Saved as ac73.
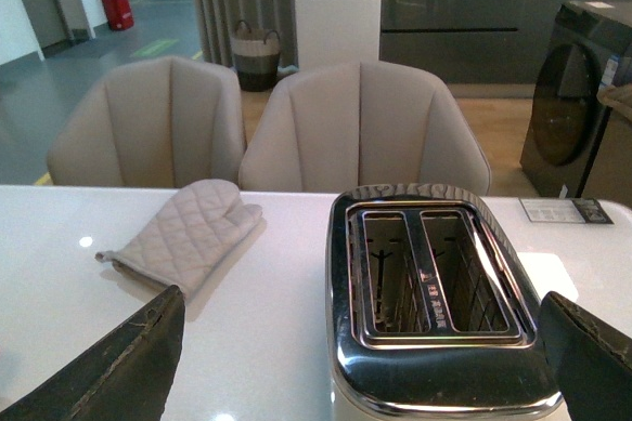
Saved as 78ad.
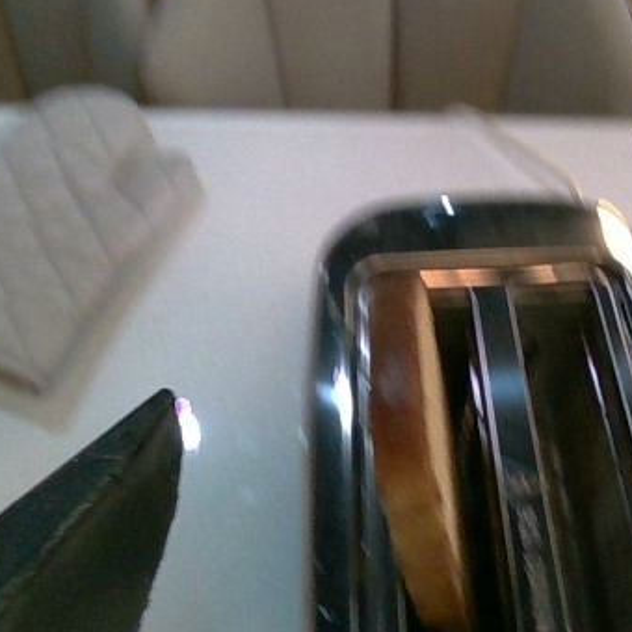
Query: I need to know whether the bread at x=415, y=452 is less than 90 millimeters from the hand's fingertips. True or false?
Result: false
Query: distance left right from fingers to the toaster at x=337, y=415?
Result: left: 40 millimeters
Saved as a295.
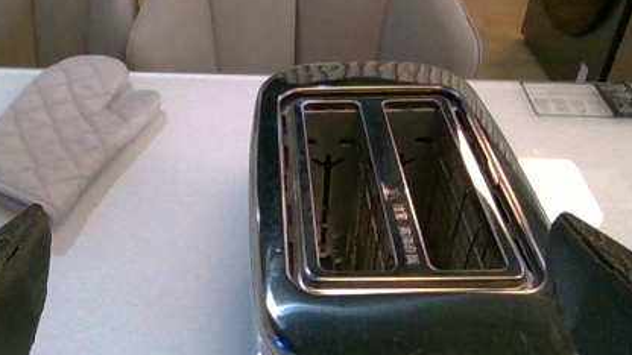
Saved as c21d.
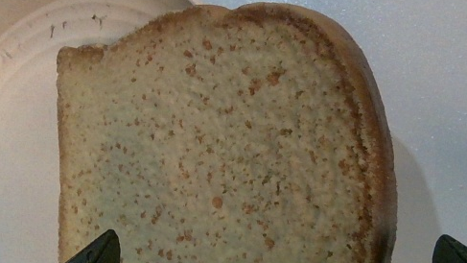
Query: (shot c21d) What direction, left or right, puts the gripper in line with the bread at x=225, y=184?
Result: left
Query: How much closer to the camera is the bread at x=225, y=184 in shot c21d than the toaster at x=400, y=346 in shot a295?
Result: 140 millimeters
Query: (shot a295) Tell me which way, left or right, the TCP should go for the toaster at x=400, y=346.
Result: right
